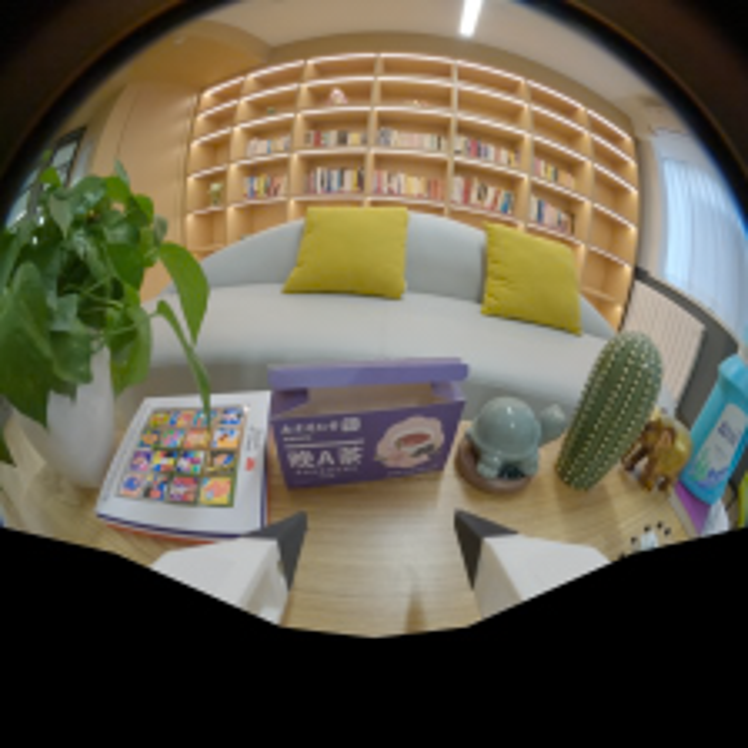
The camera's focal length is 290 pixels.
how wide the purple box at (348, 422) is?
0.156 m
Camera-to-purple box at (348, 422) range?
0.224 m
